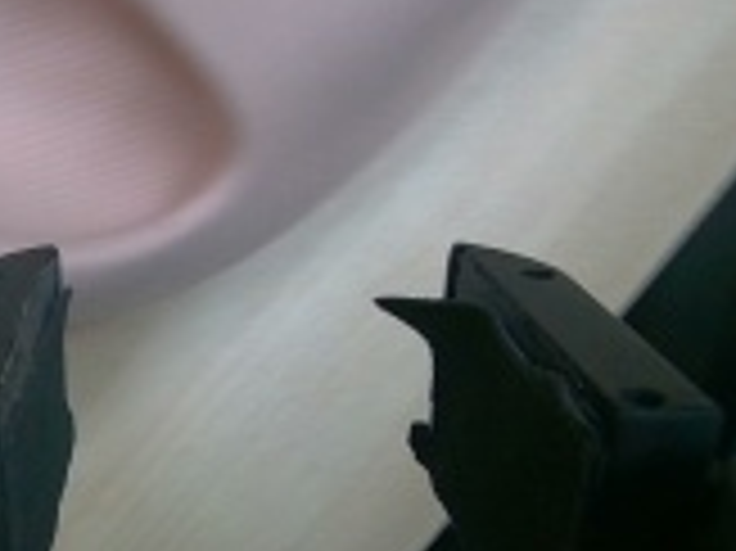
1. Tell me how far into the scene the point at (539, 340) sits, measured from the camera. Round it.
about 9 cm
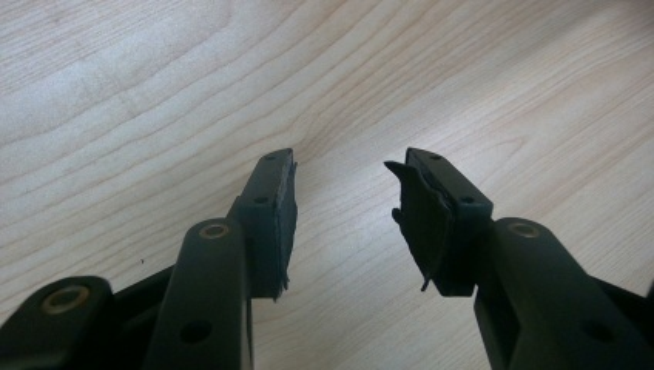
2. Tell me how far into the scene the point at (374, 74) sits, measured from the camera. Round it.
about 16 cm
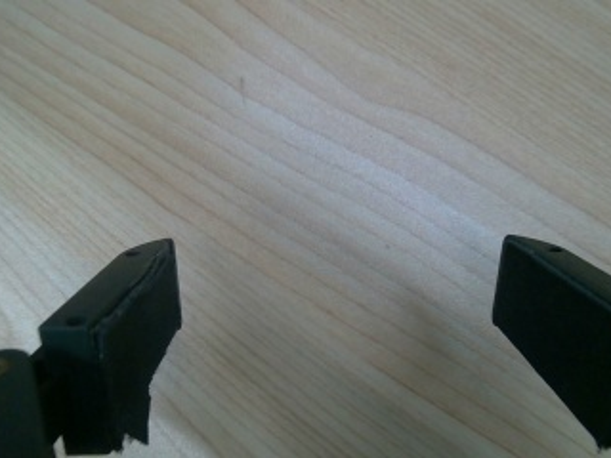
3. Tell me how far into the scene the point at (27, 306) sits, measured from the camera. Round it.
about 12 cm
